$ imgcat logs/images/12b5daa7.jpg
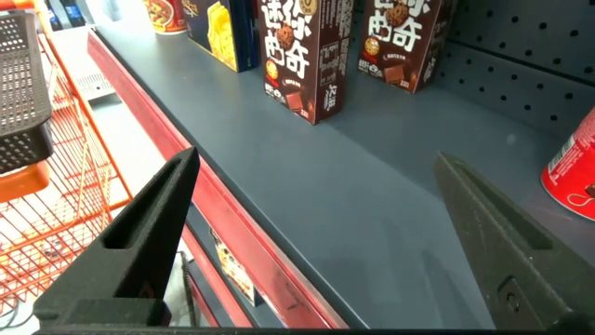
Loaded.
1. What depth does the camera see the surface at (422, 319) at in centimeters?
19.8 cm
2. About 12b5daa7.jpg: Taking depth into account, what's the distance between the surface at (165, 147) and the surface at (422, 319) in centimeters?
29.6 cm
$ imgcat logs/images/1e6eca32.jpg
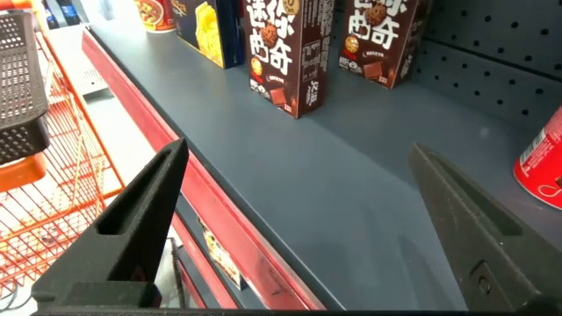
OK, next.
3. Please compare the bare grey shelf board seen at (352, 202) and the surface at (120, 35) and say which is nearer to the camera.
The bare grey shelf board seen at (352, 202)
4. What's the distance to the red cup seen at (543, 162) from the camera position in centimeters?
24.7 cm
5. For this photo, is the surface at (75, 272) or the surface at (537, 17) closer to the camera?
The surface at (75, 272)
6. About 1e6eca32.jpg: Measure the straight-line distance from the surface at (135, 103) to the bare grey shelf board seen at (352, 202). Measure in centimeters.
29.0 cm
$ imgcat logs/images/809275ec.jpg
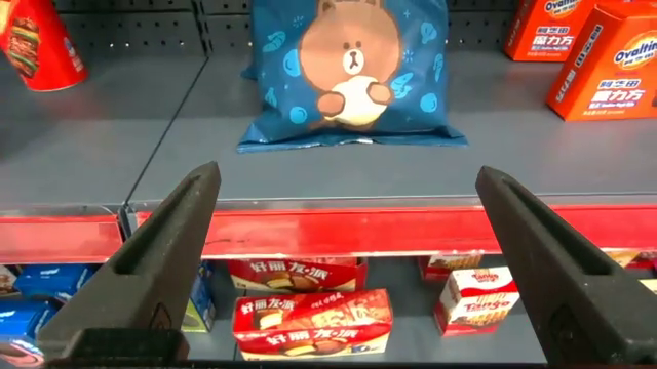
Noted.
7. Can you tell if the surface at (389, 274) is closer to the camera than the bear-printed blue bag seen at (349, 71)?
No
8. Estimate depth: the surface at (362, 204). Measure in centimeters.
26.6 cm
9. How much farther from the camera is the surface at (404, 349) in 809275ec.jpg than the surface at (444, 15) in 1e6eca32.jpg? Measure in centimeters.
22.2 cm
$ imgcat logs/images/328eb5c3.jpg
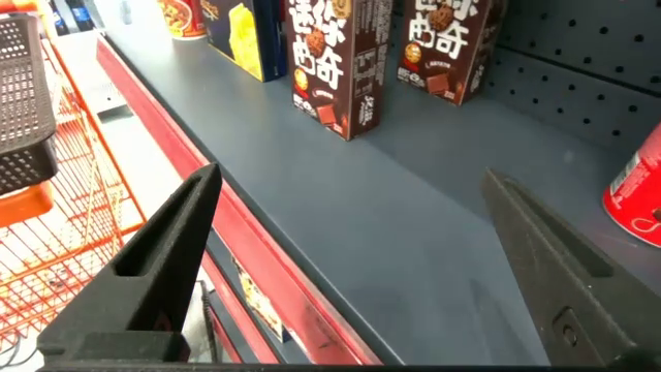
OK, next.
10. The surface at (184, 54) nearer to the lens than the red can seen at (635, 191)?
No
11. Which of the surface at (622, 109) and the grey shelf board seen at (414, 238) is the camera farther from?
The surface at (622, 109)
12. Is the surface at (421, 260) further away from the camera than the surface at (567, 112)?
No
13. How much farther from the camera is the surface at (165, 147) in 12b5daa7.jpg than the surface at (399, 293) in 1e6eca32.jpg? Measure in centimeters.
13.5 cm
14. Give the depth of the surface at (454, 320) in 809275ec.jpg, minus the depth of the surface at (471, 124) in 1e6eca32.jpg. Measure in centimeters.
21.2 cm
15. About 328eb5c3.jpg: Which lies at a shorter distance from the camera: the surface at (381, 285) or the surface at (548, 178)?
The surface at (381, 285)
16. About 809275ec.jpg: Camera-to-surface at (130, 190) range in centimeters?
28.2 cm
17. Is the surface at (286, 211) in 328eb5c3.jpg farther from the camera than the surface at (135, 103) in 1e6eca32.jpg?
No
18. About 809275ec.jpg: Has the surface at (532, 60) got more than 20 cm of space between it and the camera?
Yes
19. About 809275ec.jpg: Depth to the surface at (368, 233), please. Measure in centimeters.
26.9 cm
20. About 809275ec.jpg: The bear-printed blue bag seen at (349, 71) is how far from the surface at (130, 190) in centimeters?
20.6 cm
